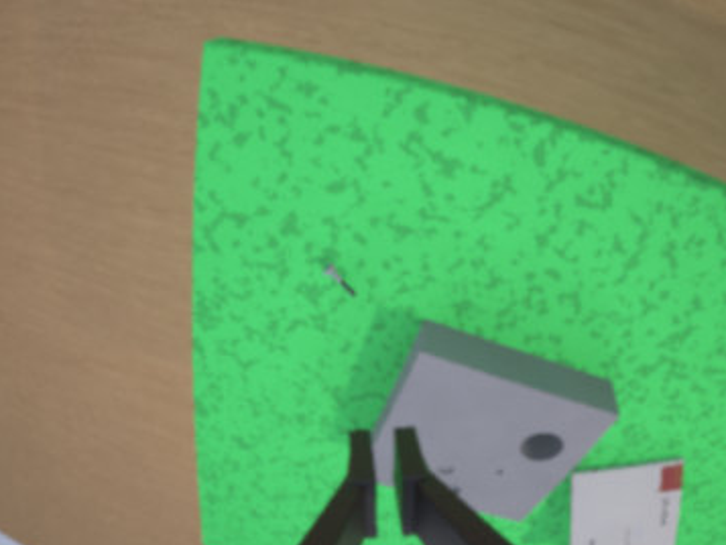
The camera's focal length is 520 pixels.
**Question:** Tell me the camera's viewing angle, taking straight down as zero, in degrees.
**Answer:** about 34 deg

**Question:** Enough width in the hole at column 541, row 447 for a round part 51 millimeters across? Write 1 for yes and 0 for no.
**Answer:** 0

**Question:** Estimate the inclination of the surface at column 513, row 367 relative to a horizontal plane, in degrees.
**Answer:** about 90 deg

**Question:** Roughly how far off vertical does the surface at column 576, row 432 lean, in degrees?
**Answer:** about 90 deg

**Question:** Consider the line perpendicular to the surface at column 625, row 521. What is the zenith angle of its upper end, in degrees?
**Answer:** about 26 deg

